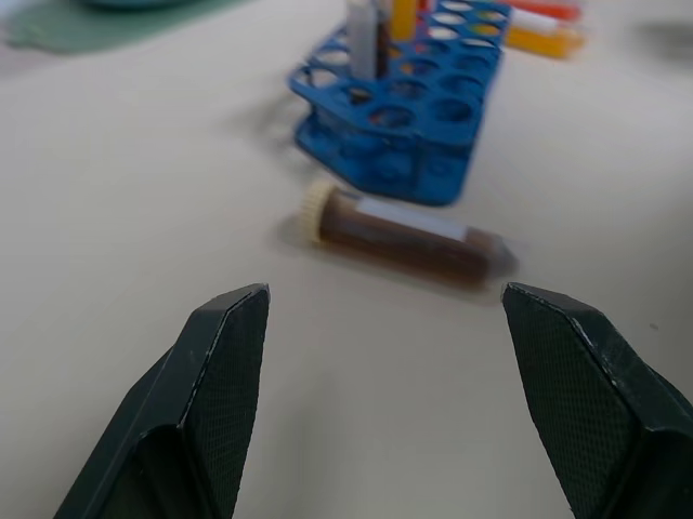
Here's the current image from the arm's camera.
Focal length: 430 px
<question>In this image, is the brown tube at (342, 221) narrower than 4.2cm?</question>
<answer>yes</answer>
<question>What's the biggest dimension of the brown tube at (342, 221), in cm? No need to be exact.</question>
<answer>11cm.</answer>
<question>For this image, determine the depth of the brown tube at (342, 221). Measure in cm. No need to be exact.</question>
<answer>The depth is 23cm.</answer>
